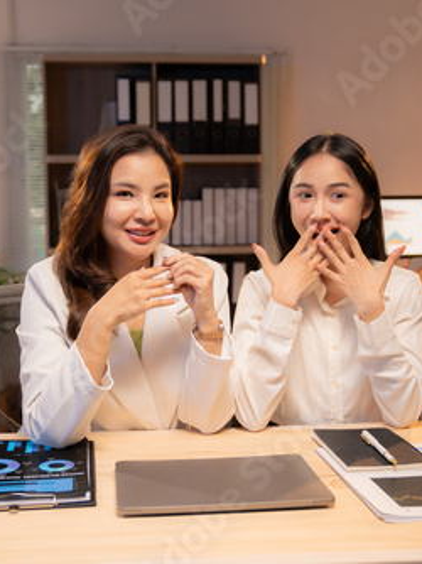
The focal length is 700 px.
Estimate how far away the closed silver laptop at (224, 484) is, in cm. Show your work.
Edges: (115, 491), (324, 483)
Actual span across the line of sight ≈ 30.9 cm
Span in pixels = √((324 - 115)² + (491 - 483)²) = 209 px
Depth = focal length × actual span / span in pixels = 700 × 30.9 / 209 = 103.5 cm
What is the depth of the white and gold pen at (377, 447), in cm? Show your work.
Edges: (361, 431), (396, 465)
Actual span across the line of sight ≈ 8.1 cm
Span in pixels = √((396 - 361)² + (465 - 431)²) = 49 px
Depth = focal length × actual span / span in pixels = 700 × 8.1 / 49 = 115.7 cm
